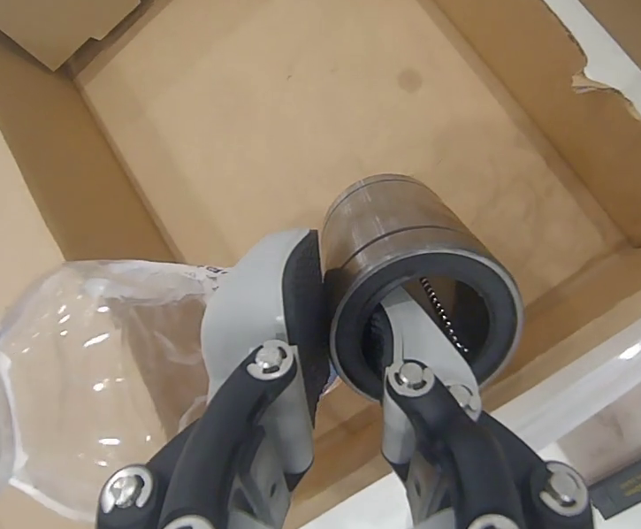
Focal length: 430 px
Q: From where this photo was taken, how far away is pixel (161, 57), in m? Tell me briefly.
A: The estimated depth of pixel (161, 57) from the camera is 0.265 meters.
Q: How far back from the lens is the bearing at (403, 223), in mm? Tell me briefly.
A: The camera sees the bearing at (403, 223) at a depth of 124 millimeters.
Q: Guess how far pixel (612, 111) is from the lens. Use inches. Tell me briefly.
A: Pixel (612, 111) lies at roughly 5.7 inches from the camera.
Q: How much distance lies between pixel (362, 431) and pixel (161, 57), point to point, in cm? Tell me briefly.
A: Pixel (362, 431) and pixel (161, 57) sit about 25.0 centimeters from each other.
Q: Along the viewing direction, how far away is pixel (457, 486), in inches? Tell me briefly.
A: Measured from the camera, pixel (457, 486) is 2.8 inches away.
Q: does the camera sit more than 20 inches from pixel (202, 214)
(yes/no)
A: No
